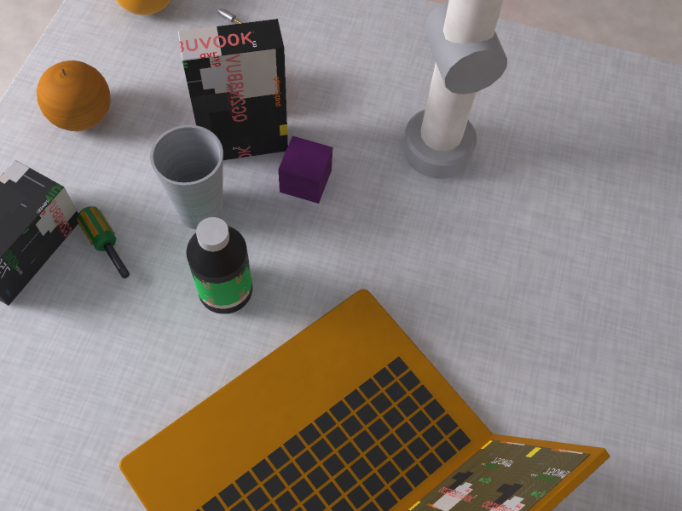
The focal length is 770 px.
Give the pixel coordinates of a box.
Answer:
[239, 85]

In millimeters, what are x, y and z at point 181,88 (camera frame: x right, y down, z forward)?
(-200, -209, 956)

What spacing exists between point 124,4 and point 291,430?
22.80 inches

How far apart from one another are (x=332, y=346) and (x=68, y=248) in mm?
316

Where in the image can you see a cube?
(305, 169)

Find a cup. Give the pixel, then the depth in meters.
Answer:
(189, 164), 0.843 meters

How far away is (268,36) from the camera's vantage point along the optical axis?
0.764 metres

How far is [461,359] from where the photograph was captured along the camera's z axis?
2.654 ft

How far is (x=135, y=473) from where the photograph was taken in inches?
28.79

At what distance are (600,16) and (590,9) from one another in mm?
34

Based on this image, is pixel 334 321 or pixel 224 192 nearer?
pixel 334 321

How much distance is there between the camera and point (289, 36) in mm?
1001

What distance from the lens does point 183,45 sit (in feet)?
2.474

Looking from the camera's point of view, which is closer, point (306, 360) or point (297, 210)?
point (306, 360)

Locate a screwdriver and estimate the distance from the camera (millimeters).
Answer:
(101,235), 829 millimeters

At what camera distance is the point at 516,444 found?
69.8 centimetres

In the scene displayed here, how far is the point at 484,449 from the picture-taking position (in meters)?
0.738

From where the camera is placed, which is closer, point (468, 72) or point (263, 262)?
point (468, 72)

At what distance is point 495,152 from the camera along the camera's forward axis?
0.930m

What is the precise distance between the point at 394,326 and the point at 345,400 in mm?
96

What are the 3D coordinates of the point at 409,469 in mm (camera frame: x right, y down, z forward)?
(67, 208, 743)
